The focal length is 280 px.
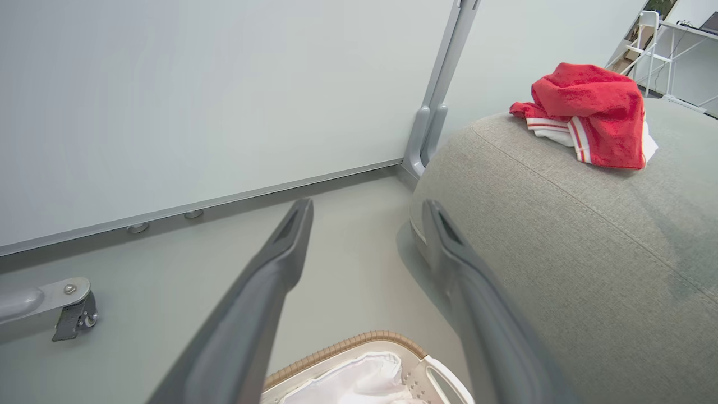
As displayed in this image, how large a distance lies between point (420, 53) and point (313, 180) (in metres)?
0.381

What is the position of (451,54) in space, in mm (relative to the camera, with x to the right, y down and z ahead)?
(221, -333, 650)

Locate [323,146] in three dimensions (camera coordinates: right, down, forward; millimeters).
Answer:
(-83, -105, 619)

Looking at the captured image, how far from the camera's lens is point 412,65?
24.02 inches

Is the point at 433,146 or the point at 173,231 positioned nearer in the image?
the point at 173,231

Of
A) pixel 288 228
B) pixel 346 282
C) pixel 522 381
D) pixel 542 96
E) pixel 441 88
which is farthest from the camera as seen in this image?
pixel 441 88

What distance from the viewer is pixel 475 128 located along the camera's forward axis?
44.0cm

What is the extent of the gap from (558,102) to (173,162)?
0.599 meters

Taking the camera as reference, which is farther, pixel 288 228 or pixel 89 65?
pixel 89 65

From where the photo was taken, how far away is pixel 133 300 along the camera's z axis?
446 millimetres

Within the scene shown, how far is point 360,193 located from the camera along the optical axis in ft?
2.488

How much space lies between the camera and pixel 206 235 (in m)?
0.572

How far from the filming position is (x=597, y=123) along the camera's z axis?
32.6cm

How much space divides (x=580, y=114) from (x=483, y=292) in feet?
1.273

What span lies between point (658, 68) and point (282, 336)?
12.526ft

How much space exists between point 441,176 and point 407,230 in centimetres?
25.9

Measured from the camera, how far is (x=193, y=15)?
0.357 m

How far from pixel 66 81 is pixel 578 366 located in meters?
0.731

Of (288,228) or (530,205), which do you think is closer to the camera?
(288,228)

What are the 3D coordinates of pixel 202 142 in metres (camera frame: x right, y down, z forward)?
(-0.276, -0.087, 0.470)

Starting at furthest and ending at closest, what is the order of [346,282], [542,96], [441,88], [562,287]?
[441,88]
[346,282]
[542,96]
[562,287]

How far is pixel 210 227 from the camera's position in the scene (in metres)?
0.589

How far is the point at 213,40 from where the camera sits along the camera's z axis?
1.271 feet
